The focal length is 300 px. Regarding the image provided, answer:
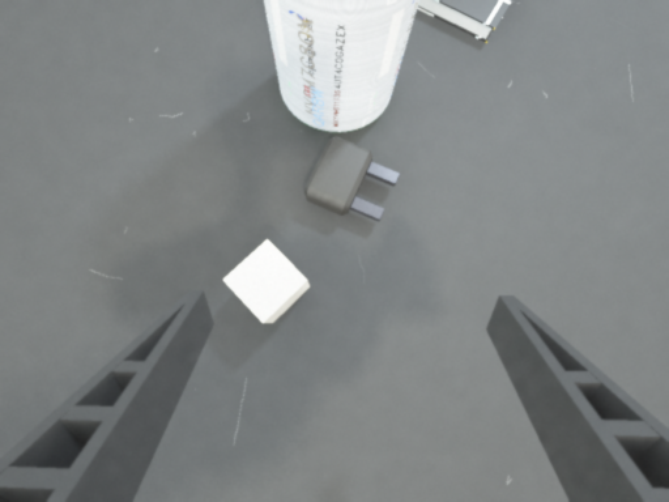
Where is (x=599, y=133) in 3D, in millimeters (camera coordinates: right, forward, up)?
(160, 180, 71)

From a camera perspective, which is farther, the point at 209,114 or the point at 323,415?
the point at 209,114

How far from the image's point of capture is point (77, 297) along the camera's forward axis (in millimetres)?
147

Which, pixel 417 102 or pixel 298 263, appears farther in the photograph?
pixel 417 102

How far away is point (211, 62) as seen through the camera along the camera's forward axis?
0.18m

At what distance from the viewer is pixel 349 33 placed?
111mm

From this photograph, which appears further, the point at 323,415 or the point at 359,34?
the point at 323,415

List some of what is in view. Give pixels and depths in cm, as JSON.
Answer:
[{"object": "charger", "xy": [345, 179], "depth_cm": 15.0}, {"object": "block", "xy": [267, 283], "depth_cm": 12.7}]

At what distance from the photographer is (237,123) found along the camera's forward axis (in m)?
0.17

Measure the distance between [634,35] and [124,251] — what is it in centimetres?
34.2

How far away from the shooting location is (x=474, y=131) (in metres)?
0.18

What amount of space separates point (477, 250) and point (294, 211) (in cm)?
10.1

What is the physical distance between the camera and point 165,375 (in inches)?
2.55

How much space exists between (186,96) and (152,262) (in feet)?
0.33

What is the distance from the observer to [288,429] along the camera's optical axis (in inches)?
5.40

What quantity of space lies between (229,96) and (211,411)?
17.1 centimetres

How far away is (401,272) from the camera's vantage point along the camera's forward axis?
0.16 metres

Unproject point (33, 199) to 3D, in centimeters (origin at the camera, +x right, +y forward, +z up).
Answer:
(-16.0, 15.8, 2.7)
